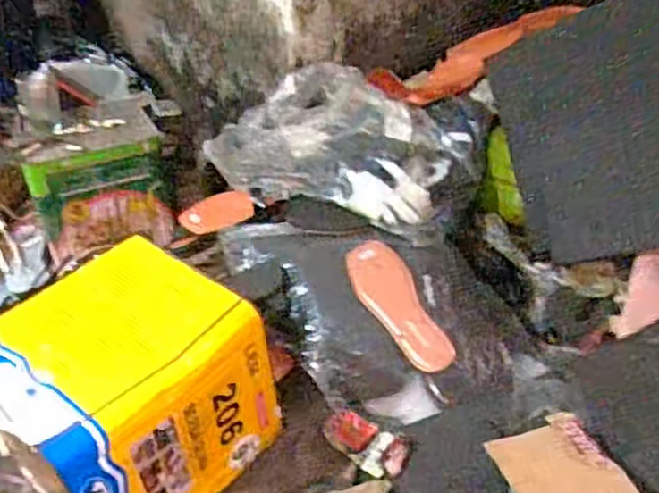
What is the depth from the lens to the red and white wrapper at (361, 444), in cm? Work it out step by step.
Opposite edges: (323, 424), (405, 466)
True span across the line of sight ~ 11.7 cm
Span in pixels = sqrt((405 - 323)**2 + (466 - 424)**2) = 92 px
Focal length ~ 660 px
Depth = focal length * true span / span in pixels = 660 * 11.7 / 92 = 83.9 cm
